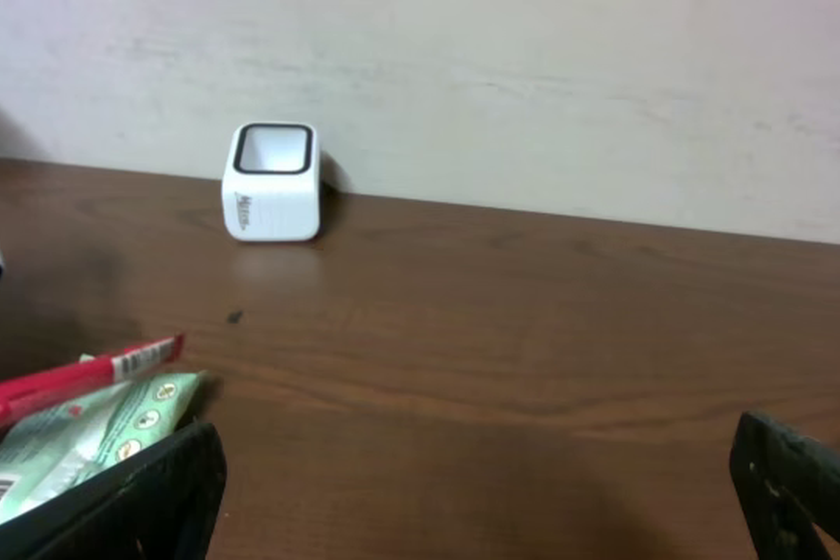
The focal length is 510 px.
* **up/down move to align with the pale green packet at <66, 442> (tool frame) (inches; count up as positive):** -4.4
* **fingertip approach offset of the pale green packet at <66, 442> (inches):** 4.9
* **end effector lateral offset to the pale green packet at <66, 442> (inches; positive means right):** -8.2
